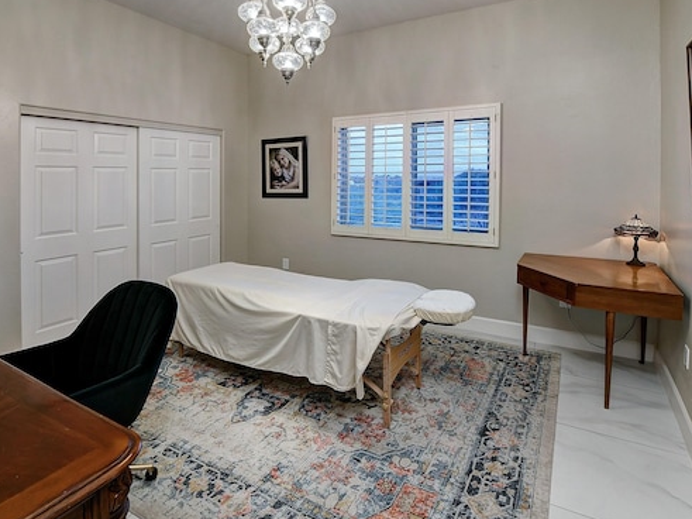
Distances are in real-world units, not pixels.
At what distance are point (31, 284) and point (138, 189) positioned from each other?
4.16ft

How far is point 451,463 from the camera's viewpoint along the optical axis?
2.15 metres

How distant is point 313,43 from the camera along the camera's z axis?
2484mm

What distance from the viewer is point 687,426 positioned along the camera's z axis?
7.45ft

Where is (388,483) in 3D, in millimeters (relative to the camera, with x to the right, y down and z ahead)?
(198, 1039, 2010)

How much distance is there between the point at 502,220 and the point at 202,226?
3259mm

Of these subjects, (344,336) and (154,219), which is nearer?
(344,336)

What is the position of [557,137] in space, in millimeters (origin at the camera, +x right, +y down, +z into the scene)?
(1778, -1024, 3598)

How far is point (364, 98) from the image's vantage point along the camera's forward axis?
14.7ft

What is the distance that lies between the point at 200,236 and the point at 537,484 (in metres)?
4.17

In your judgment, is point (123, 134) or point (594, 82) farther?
point (123, 134)

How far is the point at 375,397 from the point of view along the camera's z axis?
285cm

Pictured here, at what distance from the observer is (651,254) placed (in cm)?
331

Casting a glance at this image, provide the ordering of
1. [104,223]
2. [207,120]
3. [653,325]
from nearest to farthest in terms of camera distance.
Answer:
[653,325], [104,223], [207,120]

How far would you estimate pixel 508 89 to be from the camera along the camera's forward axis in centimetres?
377

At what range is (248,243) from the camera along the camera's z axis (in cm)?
558

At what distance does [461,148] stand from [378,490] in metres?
3.04

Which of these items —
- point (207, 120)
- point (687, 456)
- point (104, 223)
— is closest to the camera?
point (687, 456)

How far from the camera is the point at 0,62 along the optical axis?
3.27m

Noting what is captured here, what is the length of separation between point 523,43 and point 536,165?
1053 millimetres

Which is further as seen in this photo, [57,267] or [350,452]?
[57,267]

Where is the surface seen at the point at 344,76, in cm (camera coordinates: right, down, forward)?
(-1, -193, 459)

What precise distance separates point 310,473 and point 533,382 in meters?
1.76
